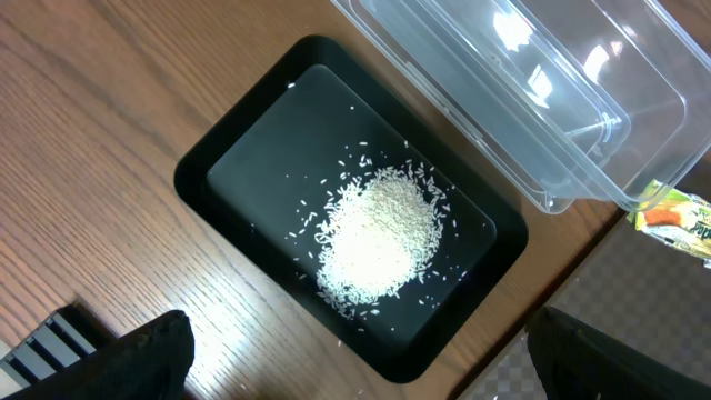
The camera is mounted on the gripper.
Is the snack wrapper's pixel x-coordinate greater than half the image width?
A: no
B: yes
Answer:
B
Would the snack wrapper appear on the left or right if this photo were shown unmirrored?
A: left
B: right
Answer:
B
